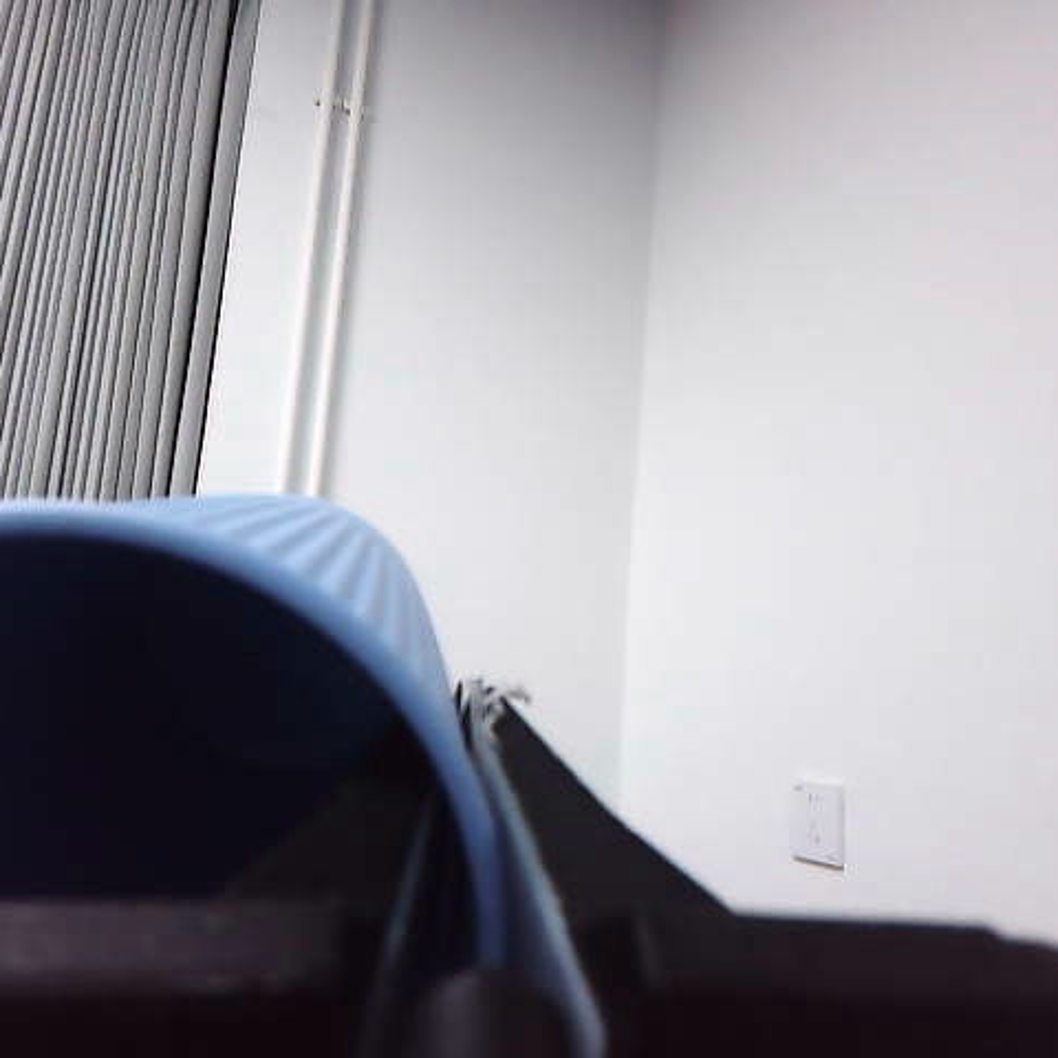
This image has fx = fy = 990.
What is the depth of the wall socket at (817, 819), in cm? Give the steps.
Real span ≈ 9.9 cm
Endpoints: (817, 779), (817, 865)
Span in the image = 865 - 779 = 86 px
Depth = focal length × real span / span in the image = 990 × 9.9 / 86 = 114.0 cm
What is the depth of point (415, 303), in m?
1.59
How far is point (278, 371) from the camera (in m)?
1.50
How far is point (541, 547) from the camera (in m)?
1.62
